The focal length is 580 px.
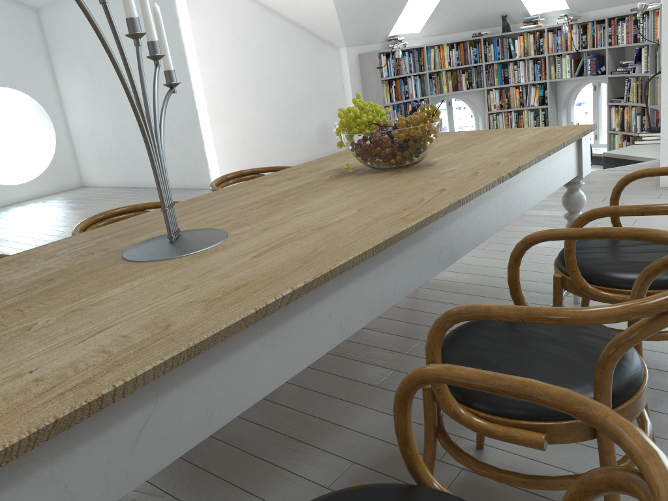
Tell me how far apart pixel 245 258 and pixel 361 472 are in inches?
33.8

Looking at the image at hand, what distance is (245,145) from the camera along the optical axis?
7194mm

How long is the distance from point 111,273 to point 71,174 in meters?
8.44

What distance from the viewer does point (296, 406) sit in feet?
7.02

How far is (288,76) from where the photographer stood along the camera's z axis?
7700 millimetres

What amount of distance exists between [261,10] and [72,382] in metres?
7.13

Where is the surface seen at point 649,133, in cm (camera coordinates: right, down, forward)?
(324, -103, 594)

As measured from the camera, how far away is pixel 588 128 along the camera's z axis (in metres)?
2.36

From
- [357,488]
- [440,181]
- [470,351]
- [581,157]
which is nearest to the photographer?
[357,488]

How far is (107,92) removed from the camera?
7.88 meters

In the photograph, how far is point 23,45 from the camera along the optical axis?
826 cm

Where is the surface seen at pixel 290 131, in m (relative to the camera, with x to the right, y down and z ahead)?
(-0.58, -1.37, 7.79)

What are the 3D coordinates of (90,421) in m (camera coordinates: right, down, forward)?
(-0.34, 0.26, 0.80)

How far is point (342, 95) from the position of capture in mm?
8595

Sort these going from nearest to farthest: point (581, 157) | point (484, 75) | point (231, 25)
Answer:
1. point (581, 157)
2. point (231, 25)
3. point (484, 75)

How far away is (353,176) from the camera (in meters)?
2.05

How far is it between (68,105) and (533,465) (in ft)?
28.5

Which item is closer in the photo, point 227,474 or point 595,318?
point 595,318

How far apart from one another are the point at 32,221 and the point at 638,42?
304 inches

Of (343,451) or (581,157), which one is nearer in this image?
(343,451)

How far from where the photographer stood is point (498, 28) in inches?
360

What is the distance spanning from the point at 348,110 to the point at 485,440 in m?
1.17
